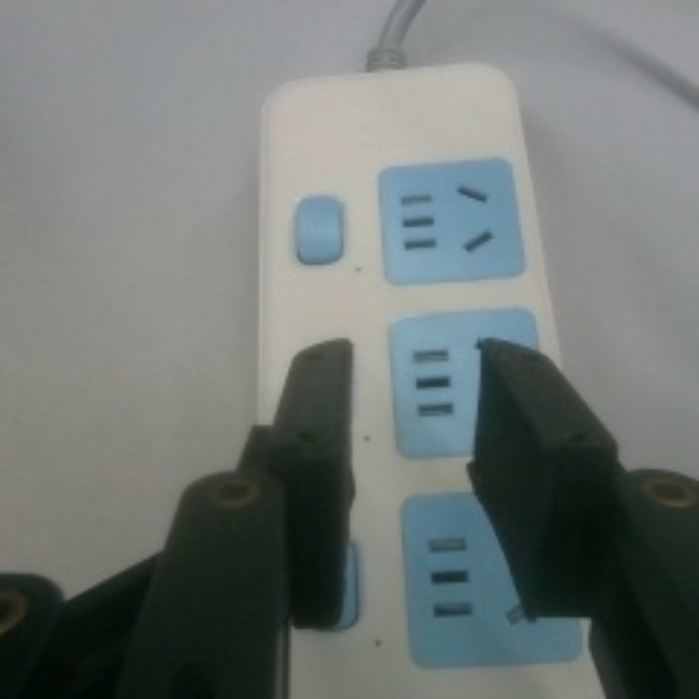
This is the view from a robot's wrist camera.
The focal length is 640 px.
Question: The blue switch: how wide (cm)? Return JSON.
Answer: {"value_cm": 1.2}

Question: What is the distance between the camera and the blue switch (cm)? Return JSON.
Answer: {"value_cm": 16.0}

